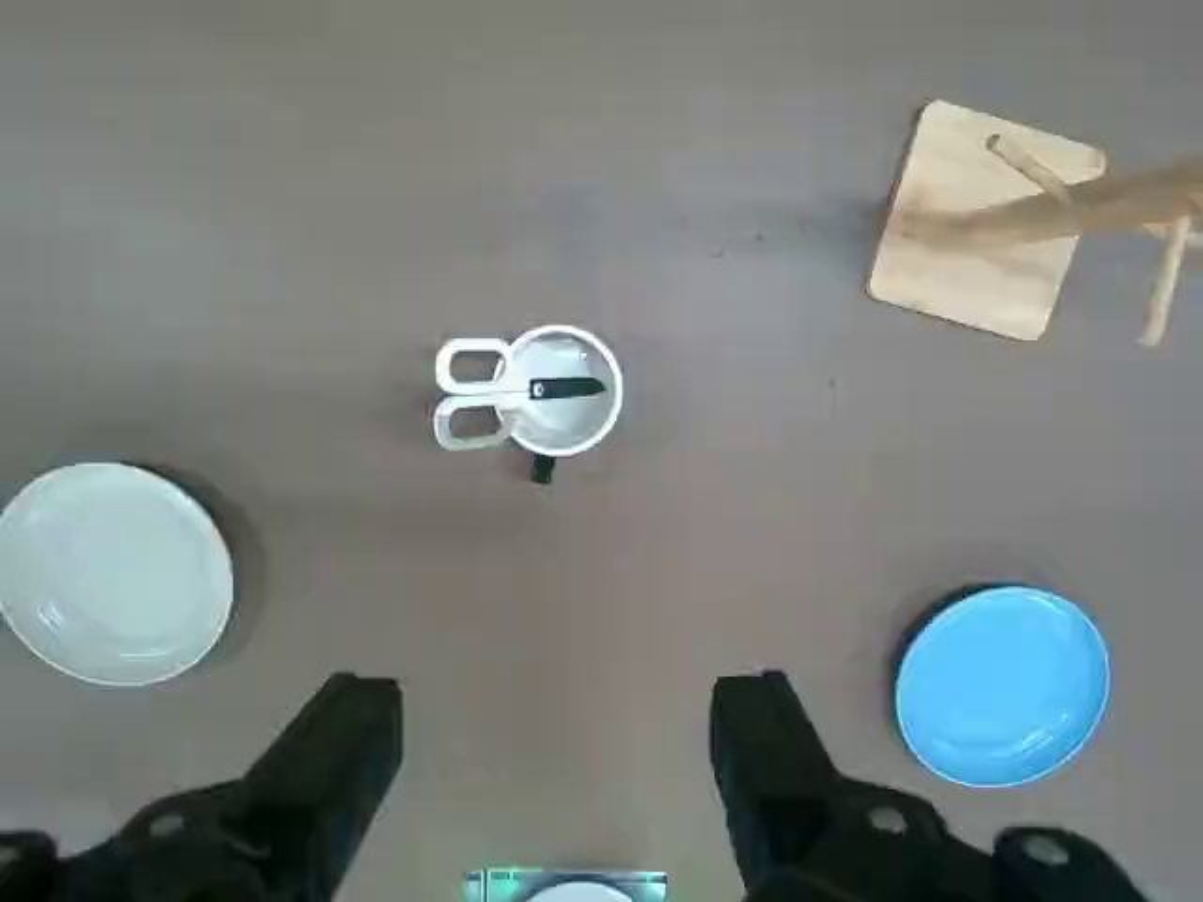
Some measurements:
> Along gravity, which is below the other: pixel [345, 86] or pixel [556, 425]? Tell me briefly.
Pixel [345, 86] is lower.
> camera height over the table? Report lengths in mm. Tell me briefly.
The camera is at 622 mm.
